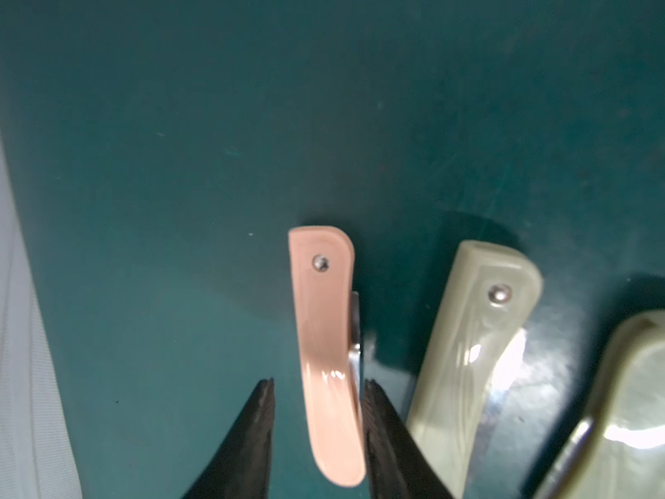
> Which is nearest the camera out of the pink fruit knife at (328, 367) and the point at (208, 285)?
the pink fruit knife at (328, 367)
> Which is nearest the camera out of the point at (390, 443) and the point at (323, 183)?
the point at (390, 443)
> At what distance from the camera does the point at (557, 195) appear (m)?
0.074 meters
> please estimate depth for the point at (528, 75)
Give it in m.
0.069 meters
